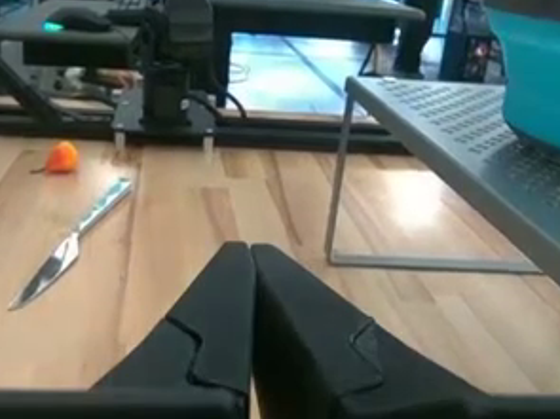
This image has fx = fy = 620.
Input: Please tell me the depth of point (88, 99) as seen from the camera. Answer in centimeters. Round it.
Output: approx. 84 cm
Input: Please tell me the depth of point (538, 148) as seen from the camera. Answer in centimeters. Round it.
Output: approx. 33 cm
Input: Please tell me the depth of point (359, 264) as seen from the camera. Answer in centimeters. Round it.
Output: approx. 52 cm
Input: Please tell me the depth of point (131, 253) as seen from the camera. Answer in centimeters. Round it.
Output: approx. 50 cm
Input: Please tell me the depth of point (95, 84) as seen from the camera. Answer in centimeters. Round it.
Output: approx. 103 cm
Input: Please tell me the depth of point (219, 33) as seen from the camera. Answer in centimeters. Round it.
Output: approx. 107 cm
